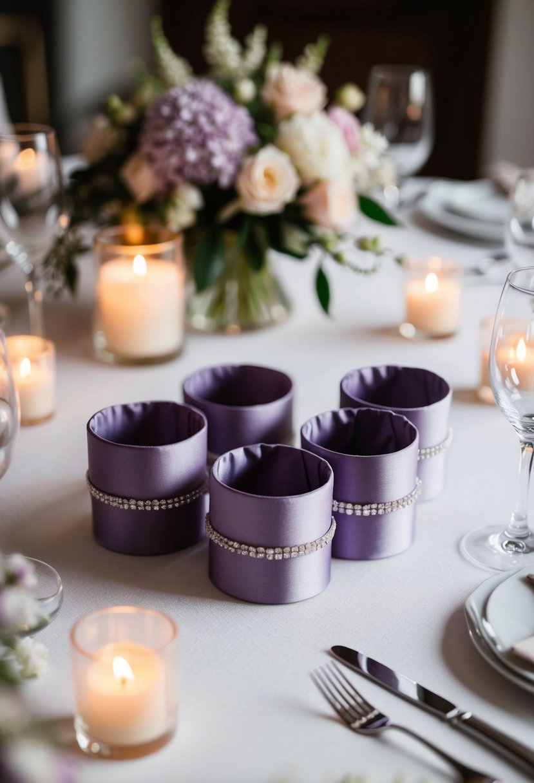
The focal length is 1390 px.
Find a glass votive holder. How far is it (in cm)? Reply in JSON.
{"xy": [123, 681], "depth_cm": 66.8}
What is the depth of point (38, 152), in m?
0.930
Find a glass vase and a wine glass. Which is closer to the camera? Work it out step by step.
Glass vase: at (239, 297), depth ≈ 106.1 cm
Wine glass: at (402, 116), depth ≈ 122.0 cm
Comparison: 106.1 < 122.0
Closer to the camera: glass vase
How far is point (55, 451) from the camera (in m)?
0.888
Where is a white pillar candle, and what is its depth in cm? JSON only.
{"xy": [141, 306], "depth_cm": 98.4}
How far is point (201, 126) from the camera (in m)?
0.982
